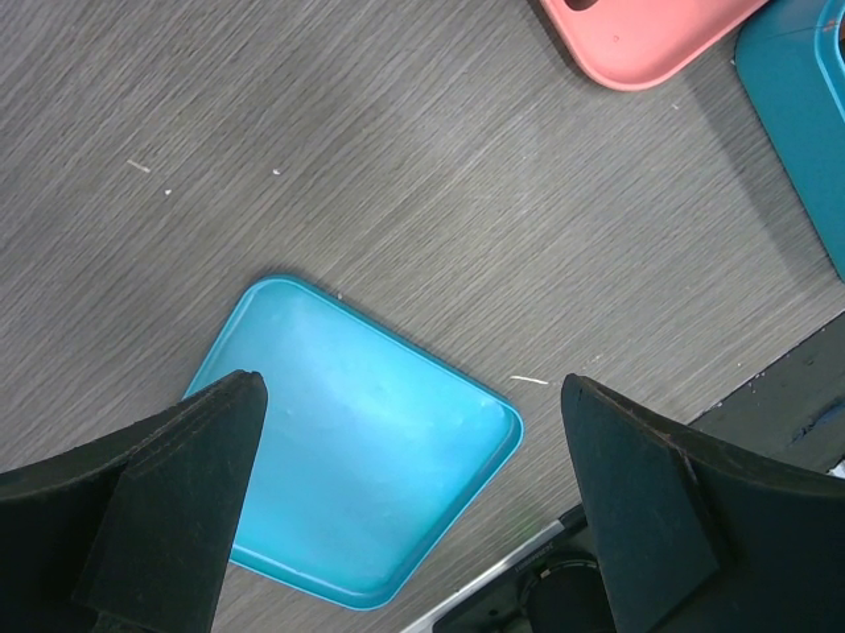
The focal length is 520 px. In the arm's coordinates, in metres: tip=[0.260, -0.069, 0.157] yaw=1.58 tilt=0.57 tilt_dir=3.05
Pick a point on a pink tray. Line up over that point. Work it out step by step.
Pink tray: pixel (629, 45)
Where the gripper would land: (398, 272)
Error right in the picture ≈ 0.115 m
Error up in the picture ≈ 0.113 m
Picture right, in the arm's axes = (cos(yaw), sin(yaw)) = (cos(1.58), sin(1.58)) = (-0.009, 1.000)
Picture up, in the arm's axes = (-sin(yaw), cos(yaw)) = (-1.000, -0.009)
Move = error right · picture right + error up · picture up = 0.115 · (-0.009, 1.000) + 0.113 · (-1.000, -0.009) = (-0.114, 0.114) m
Target = tip + move = (0.260, -0.069) + (-0.114, 0.114) = (0.146, 0.045) m
Distance to move = √((-0.114)² + 0.114²) = 0.161 m
Lined up already (within 0.02 m)? 0.161 ≥ 0.02, so no
